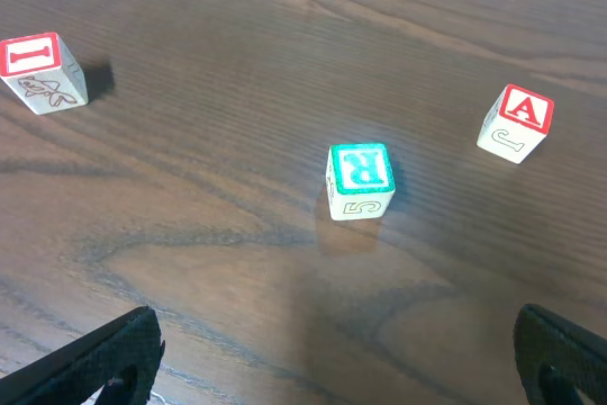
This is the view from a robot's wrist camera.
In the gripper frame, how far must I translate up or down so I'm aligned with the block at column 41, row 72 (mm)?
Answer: In gripper coordinates, the vertical correction needed to align with the block at column 41, row 72 is 53 mm up.
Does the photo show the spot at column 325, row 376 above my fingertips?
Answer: No.
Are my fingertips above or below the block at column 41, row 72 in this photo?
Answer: The fingertips appear below the block at column 41, row 72 in the photo.
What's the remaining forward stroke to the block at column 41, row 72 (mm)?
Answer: For the fingertips to be even with the block at column 41, row 72, the arm must advance 133 mm.
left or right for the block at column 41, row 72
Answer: To grasp the block at column 41, row 72, the jaws have to slide left.
